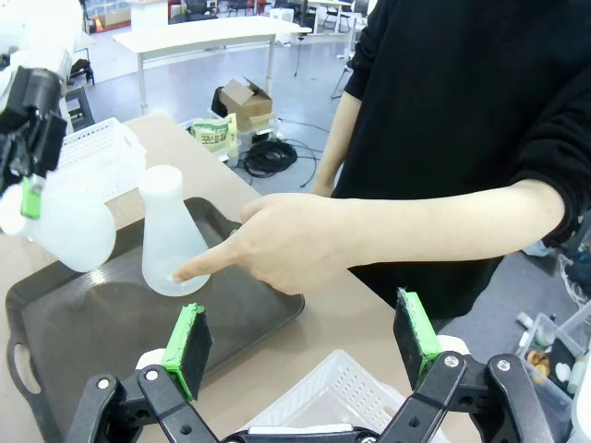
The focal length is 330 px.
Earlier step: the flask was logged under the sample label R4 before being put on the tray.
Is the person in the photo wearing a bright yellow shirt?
No, it's black.
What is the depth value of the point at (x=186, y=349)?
Approximately 11.1 centimetres
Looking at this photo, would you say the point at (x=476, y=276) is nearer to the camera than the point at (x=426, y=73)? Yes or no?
No
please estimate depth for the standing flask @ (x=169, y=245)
Approximately 39.1 centimetres
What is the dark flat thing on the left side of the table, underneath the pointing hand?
It is a dark grey tray with a handle cut into its edge.
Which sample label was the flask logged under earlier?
R4
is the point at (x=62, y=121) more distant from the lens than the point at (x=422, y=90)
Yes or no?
No
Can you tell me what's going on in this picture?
A person in a black top points at a white flask-shaped container on a table, with robot grippers with green pads in view and a room with white tables behind.
